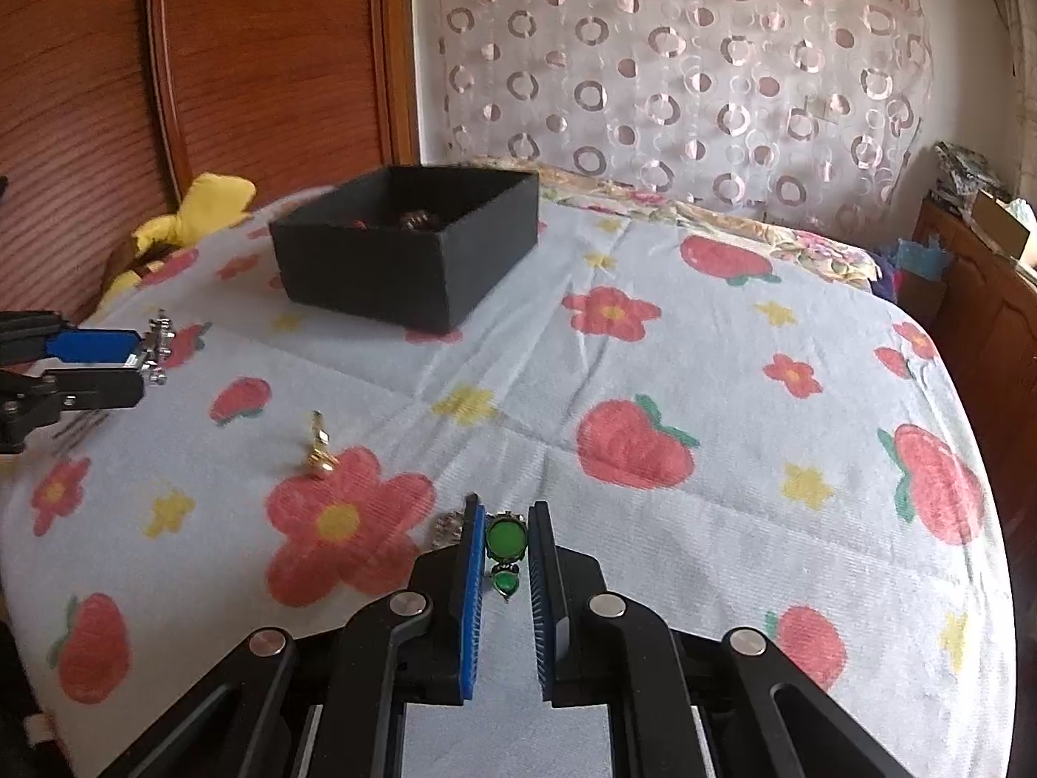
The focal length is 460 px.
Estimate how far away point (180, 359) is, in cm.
22.8
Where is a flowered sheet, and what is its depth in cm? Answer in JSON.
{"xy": [752, 437], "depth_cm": 17.7}
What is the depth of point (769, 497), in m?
0.15
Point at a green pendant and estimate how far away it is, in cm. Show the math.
Location: (506, 537)
Edges: (505, 511), (505, 563)
Apparent span = 563 − 511 = 52 px
Real span ≈ 1.3 cm
Distance from the camera = focal length × real span ÷ apparent span = 460 × 1.3 ÷ 52 = 11.5 cm
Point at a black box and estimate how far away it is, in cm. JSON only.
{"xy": [424, 280], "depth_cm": 21.2}
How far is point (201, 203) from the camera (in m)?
0.57
